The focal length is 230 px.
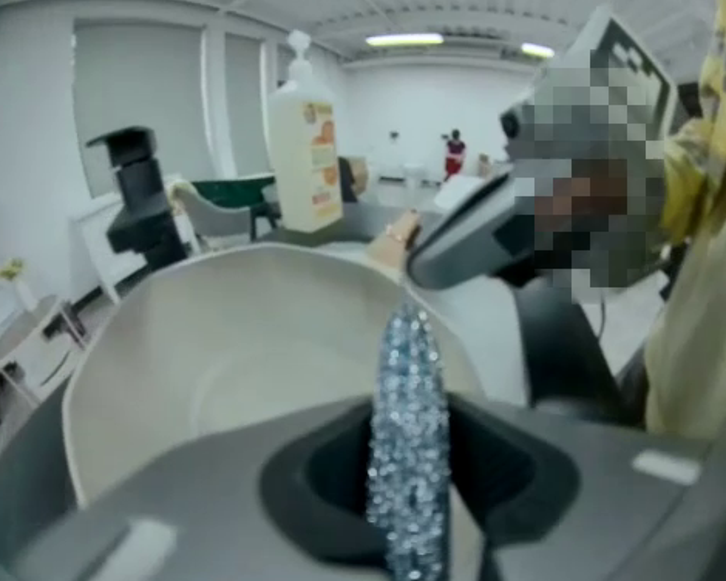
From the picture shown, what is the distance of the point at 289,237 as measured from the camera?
14.85 inches

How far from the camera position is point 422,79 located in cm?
326.3

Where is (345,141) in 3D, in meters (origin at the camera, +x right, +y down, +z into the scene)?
(-0.474, -3.080, 4.373)

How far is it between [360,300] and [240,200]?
8.216 ft

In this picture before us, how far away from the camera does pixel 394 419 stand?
6.7 centimetres

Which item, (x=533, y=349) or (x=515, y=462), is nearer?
(x=515, y=462)

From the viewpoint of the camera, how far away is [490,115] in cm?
312.4

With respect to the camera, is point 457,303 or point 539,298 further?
point 457,303

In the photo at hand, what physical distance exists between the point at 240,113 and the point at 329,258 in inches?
143.38

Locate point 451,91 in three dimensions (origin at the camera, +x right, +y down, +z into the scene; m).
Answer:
(1.447, -3.643, 3.187)

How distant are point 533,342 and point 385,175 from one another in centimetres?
506.3

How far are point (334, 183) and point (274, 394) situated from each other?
1.090ft

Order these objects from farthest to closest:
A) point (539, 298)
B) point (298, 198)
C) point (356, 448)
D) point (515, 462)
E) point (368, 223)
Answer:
point (368, 223) > point (298, 198) > point (539, 298) > point (356, 448) > point (515, 462)

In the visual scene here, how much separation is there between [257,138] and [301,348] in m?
3.772

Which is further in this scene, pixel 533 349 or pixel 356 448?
pixel 533 349

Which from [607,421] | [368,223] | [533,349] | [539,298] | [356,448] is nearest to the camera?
[356,448]

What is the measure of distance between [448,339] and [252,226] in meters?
1.158

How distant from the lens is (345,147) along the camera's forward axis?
14.498ft

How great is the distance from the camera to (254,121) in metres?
2.787

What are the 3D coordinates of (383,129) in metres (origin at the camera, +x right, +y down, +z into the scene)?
(0.300, -3.236, 4.071)

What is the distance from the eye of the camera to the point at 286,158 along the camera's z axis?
0.325 metres

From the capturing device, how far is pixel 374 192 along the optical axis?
151.09 inches

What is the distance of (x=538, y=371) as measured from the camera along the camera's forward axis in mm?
144
